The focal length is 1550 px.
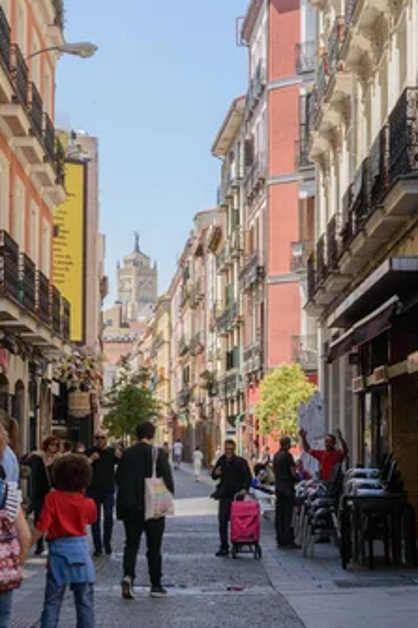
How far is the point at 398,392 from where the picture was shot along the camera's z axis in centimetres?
2230

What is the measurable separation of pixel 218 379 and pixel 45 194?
1656 inches

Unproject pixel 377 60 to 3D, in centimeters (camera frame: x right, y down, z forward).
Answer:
(265, -398, 2461)

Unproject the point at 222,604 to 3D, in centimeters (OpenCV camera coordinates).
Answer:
(12, 270, 1442)

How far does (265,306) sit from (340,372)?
2373 cm

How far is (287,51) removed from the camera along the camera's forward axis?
5420 cm

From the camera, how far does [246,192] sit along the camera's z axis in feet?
205

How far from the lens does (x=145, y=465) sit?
49.7ft

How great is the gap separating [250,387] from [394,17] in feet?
131

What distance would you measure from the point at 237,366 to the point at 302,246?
14.3m

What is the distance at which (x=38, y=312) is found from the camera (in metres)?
31.3

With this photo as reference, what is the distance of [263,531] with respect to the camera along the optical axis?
89.3ft

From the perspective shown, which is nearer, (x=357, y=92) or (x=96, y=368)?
(x=357, y=92)

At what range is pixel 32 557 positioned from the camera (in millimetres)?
21385

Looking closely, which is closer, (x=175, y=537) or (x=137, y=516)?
(x=137, y=516)

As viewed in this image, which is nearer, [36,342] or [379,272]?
[379,272]

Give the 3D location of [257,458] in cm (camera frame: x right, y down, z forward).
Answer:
(172, 510, 5493)

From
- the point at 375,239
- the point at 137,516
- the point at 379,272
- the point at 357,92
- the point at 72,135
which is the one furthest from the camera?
the point at 72,135

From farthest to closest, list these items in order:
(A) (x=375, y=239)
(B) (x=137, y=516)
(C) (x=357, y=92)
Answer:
(C) (x=357, y=92) → (A) (x=375, y=239) → (B) (x=137, y=516)

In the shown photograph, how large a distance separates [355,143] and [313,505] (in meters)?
9.02

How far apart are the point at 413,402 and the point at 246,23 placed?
4158cm

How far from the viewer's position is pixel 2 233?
86.0ft

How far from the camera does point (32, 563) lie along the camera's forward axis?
20.2 metres
